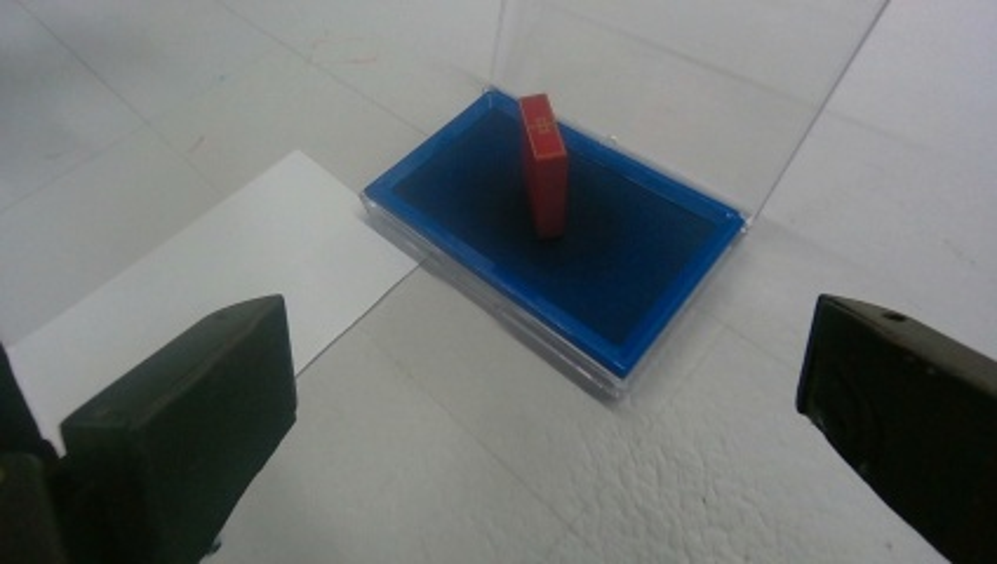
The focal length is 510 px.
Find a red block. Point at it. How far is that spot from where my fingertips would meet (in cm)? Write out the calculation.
Where the fingertips would meet: pixel (537, 311), depth ≈ 11.2 cm
Red block: pixel (544, 153), depth ≈ 16.2 cm
Ahead = object depth - fingertip depth = 16.2 - 11.2 = 5.0 cm
Right of the fingertips ≈ 0.6 cm
Down from the fingertips ≈ -4.7 cm
Straight-line distance = √(ahead² + right² + down²) = √(5.0² + 0.6² + (-4.7)²) = 6.9 cm
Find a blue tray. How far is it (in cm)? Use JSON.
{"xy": [603, 283], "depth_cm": 18.5}
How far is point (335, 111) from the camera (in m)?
0.276
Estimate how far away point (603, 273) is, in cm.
18.8
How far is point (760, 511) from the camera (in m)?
0.156
